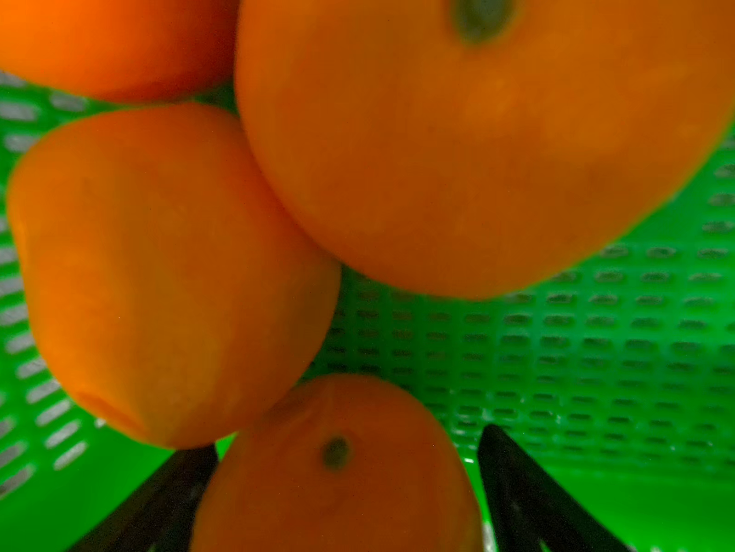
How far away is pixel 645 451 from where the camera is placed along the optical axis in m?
0.108

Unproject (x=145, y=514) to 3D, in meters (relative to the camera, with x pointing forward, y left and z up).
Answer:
(0.063, 0.046, -0.046)

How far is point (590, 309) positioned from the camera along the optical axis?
0.094 meters

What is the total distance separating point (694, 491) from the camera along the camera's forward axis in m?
0.109

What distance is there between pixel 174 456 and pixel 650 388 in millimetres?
139

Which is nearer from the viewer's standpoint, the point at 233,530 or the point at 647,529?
the point at 233,530

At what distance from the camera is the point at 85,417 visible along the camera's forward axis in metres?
0.093

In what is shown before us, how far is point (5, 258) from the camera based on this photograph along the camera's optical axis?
0.239ft

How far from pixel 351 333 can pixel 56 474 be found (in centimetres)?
9.6

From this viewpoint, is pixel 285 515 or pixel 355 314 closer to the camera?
pixel 285 515

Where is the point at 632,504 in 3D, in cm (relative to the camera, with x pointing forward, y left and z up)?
(11.1, -8.9, -7.2)

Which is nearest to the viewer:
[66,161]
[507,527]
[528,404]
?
[66,161]

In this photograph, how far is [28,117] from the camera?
0.238 feet

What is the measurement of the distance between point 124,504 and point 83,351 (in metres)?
0.032

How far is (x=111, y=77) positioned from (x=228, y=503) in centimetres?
8.2

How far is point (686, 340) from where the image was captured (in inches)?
3.70

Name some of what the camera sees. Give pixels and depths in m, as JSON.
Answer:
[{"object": "green basket", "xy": [638, 334], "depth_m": 0.095}]

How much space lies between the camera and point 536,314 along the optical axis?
0.096m
